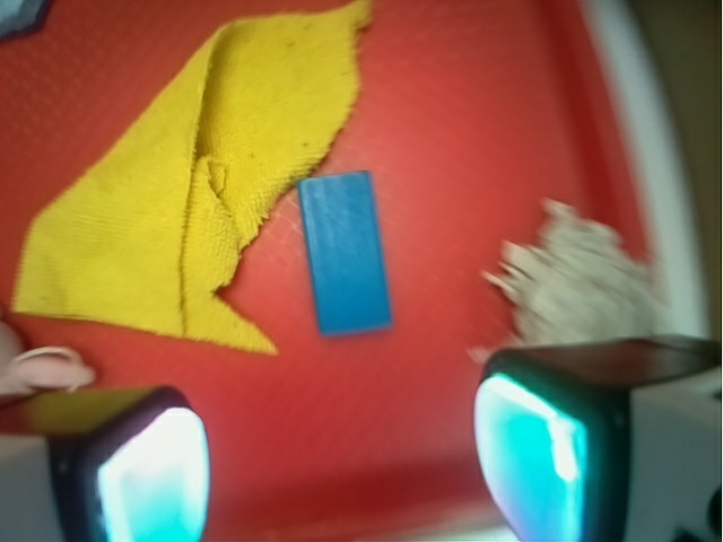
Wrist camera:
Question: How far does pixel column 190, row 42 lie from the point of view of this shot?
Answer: 15.7 cm

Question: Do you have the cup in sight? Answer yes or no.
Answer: no

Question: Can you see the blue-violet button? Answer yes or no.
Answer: no

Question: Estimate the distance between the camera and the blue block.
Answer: 14.5 cm

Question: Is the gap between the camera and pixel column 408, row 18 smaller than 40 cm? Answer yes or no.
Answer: yes

